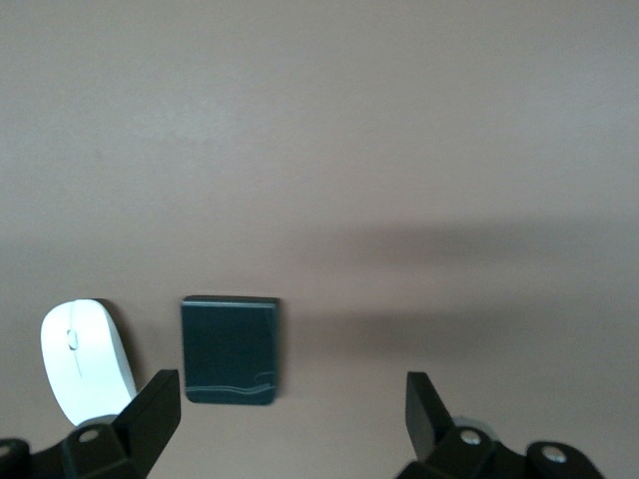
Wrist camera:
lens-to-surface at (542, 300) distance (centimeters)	29
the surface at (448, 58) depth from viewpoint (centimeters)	27
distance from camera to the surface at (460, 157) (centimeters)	28
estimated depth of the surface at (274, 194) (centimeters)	29
